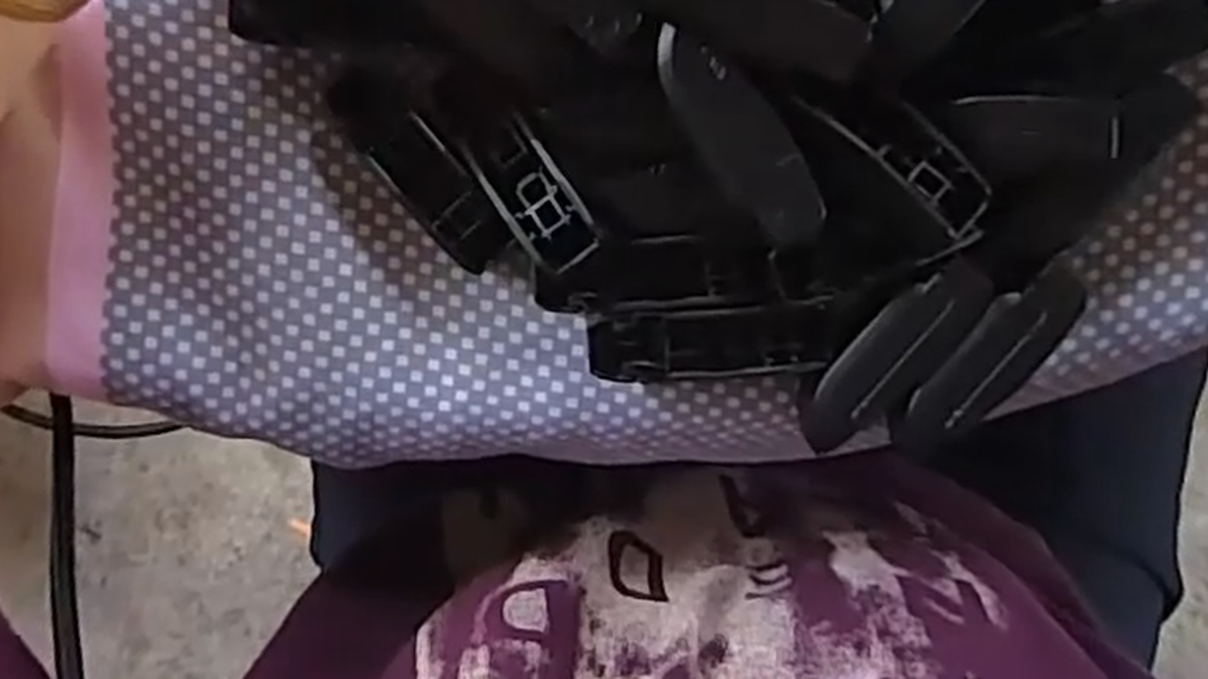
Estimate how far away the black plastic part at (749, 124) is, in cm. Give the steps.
Opposite edges: (663, 25), (807, 242)
True size ≈ 5.4 cm
Size in the image = √((807 - 663)² + (242 - 25)²) = 260 px
Focal length ≈ 1070 px
Depth = focal length · true size / size in the image = 1070 · 5.4 / 260 = 22.2 cm
